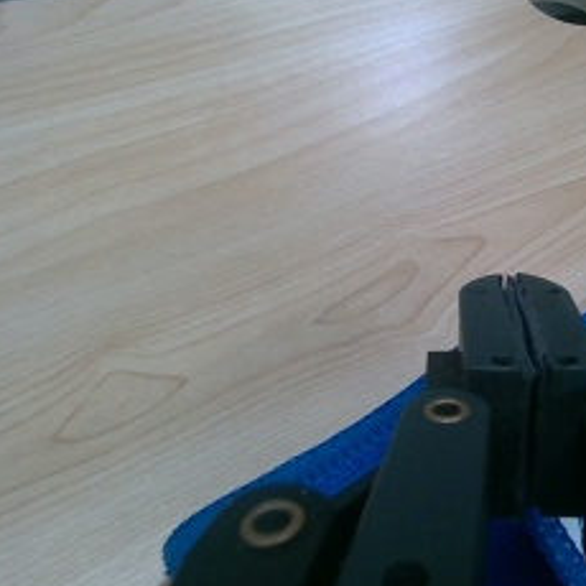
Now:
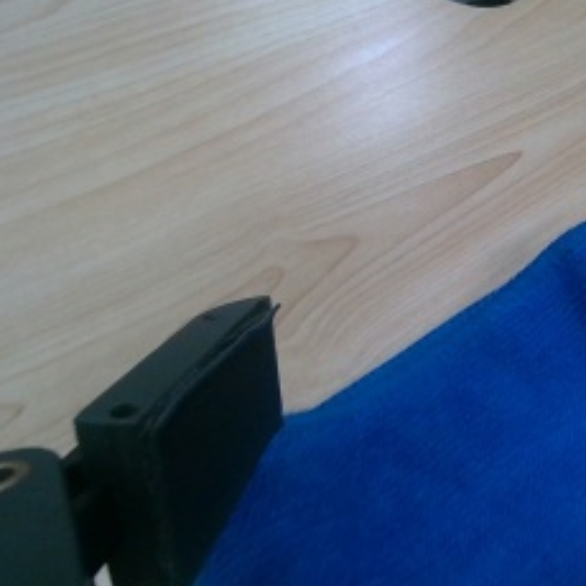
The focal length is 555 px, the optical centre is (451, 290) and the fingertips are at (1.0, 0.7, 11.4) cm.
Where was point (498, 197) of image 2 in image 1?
out of view
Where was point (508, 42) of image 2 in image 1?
out of view
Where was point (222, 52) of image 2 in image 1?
[341, 51]
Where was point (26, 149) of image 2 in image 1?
[165, 132]
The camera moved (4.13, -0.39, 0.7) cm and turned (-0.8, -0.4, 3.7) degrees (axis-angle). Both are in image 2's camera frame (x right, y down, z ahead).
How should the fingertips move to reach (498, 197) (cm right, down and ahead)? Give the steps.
Same point in image 1: out of view, so can't triangulate
Estimated depth ≈ 19.5 cm
Right of the camera = (x - centre x) × depth / focal length = (498 - 451) × 19.5 / 555 = 1.7 cm
Down from the camera = (y - centre y) × depth / focal length = (197 - 290) × 19.5 / 555 = -3.3 cm
Offset = (right, down, depth) - fingertips = (1.7, -3.3, 19.5) - (1.0, 0.7, 11.4) = (0.7, -4.0, 8.1) cm
Between the fingers? no
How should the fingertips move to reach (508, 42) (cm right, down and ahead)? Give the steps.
Same point in image 1: out of view, so can't triangulate
Estimated depth ≈ 24.4 cm
Right of the camera = (x - centre x) × depth / focal length = (508 - 451) × 24.4 / 555 = 2.5 cm
Down from the camera = (y - centre y) × depth / focal length = (42 - 290) × 24.4 / 555 = -10.9 cm
Offset = (right, down, depth) - fingertips = (2.5, -10.9, 24.4) - (1.0, 0.7, 11.4) = (1.5, -11.6, 13.0) cm
Between the fingers? no
